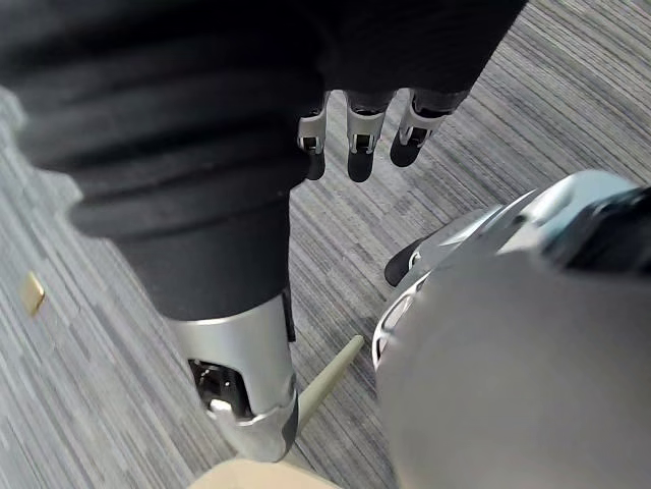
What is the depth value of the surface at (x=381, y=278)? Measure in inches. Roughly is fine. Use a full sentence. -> The surface at (x=381, y=278) appears at a camera distance of 25in.
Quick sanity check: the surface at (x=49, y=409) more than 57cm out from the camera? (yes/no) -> yes
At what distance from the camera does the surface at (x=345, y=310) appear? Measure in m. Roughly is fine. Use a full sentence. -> The distance between the lens and the surface at (x=345, y=310) is 0.65m.
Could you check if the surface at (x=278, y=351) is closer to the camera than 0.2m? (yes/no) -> yes
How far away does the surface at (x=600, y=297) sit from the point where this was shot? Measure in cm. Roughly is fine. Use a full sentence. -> The range from the camera to the surface at (x=600, y=297) is 10cm.
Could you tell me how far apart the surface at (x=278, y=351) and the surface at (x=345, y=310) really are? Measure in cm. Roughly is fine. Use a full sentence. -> The vector from the surface at (x=278, y=351) to the surface at (x=345, y=310) has a length of 59cm.
